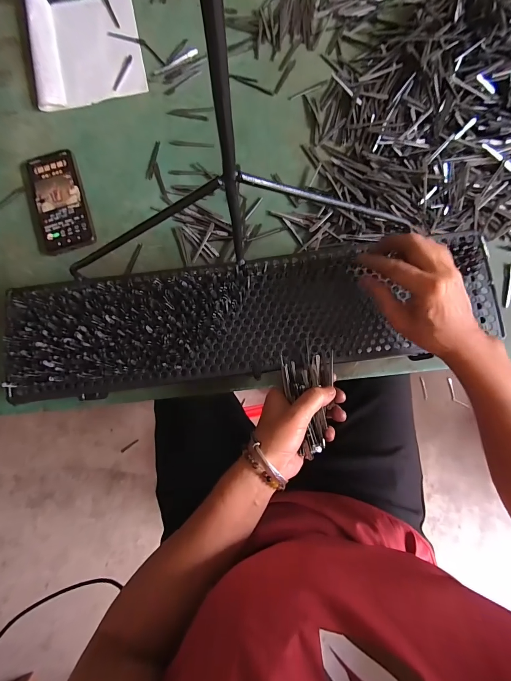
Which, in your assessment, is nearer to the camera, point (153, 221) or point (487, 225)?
point (153, 221)

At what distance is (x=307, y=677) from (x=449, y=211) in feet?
1.77

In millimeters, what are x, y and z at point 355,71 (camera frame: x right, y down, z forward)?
(162, -435, 488)

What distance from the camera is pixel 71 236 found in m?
0.46

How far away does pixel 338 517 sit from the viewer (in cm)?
34.7

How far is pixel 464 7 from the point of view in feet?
1.50

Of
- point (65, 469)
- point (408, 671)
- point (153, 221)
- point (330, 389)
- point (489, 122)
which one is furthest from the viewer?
point (65, 469)

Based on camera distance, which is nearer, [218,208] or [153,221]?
[153,221]

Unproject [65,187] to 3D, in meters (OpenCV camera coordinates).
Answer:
(-0.293, -0.237, 0.467)

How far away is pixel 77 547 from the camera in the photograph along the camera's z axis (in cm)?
100.3

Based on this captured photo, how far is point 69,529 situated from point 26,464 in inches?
10.42

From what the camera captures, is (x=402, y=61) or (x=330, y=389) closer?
(x=330, y=389)

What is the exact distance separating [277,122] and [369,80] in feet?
0.51

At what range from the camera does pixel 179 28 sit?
51.2 centimetres

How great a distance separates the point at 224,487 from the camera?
0.958 ft

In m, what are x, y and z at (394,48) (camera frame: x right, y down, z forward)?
(0.220, -0.463, 0.478)

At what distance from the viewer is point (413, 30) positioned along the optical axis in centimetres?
46.3

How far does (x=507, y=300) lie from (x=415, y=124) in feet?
0.97

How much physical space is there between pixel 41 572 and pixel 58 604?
1.070 feet

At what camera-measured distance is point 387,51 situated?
18.99 inches

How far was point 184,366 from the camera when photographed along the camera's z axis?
1.196 feet

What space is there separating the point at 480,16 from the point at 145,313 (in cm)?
65.3

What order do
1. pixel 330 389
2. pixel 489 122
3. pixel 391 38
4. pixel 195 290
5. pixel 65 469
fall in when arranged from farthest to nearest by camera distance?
pixel 65 469
pixel 391 38
pixel 489 122
pixel 195 290
pixel 330 389
